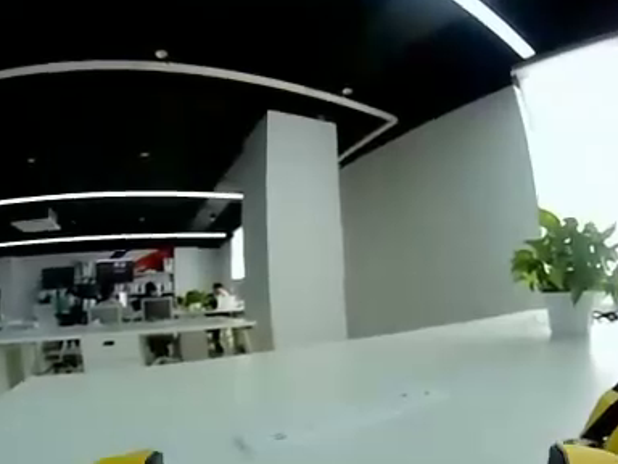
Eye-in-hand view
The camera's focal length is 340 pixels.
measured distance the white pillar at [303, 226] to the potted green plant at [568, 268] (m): 2.4
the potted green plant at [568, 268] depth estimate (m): 0.7
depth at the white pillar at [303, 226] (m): 2.9
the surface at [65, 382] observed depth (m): 0.5
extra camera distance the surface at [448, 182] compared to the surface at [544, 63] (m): 0.8
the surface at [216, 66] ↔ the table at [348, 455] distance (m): 2.9
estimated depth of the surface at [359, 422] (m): 0.3
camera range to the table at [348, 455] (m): 0.3
